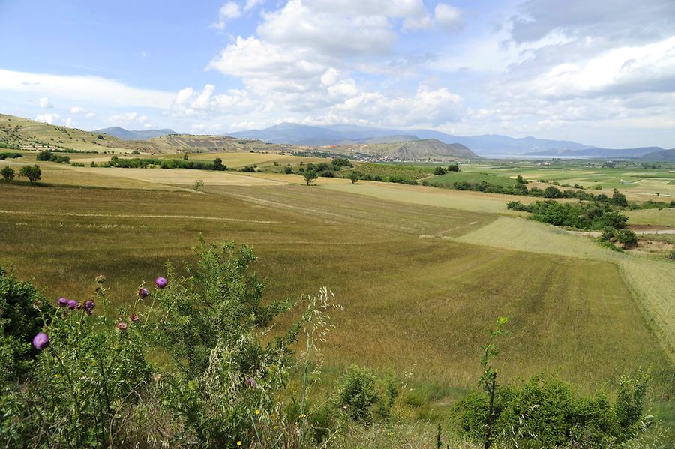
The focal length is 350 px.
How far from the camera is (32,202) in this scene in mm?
34062

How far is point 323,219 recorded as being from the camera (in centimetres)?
5444

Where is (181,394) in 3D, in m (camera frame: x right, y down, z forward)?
(-1.60, 1.75, 3.61)

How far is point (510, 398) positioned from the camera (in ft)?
33.6

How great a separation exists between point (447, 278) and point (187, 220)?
87.3ft

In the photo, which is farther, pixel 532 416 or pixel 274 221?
pixel 274 221

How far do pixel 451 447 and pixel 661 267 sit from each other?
1950 inches

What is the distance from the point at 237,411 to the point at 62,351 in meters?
2.27

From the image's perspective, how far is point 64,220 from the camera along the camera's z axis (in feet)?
95.5

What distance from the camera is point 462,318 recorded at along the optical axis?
22.7 meters

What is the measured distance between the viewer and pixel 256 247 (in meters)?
31.3

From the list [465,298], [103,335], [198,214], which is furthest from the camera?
[198,214]

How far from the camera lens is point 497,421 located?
9.08 meters

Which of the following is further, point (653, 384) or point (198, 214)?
point (198, 214)

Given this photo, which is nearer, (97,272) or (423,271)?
(97,272)

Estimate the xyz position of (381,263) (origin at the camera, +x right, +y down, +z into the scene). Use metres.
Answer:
(4.16, 3.70, 33.34)

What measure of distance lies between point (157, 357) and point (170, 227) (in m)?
23.5

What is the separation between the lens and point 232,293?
27.1 ft

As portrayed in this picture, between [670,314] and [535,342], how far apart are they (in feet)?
48.8

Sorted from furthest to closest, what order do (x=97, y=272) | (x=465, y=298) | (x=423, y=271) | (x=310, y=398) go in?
1. (x=423, y=271)
2. (x=465, y=298)
3. (x=97, y=272)
4. (x=310, y=398)

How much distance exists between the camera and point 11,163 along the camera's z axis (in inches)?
2933

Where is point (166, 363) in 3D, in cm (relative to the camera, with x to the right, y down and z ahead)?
(-553, 449, 1139)

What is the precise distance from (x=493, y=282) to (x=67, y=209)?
4016 cm
